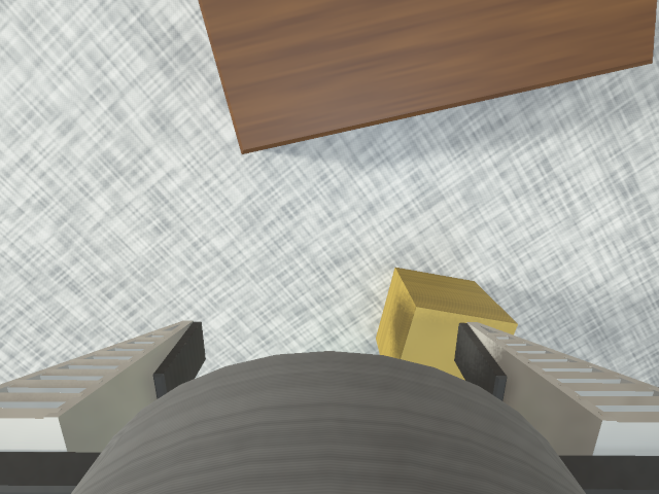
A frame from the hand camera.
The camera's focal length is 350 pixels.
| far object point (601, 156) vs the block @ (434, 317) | Point (601, 156) |
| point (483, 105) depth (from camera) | 13.2 centimetres |
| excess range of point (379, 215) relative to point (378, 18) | 4.9 centimetres |
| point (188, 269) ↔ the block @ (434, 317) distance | 10.3 centimetres |
